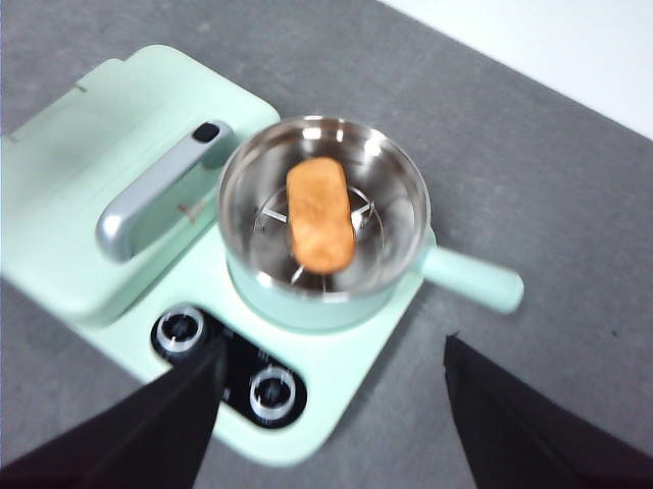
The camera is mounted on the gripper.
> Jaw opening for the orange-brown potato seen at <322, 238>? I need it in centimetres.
Around 5 centimetres.
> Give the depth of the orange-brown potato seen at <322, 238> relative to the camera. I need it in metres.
Around 0.33 metres.
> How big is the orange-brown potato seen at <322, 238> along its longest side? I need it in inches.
Around 4 inches.
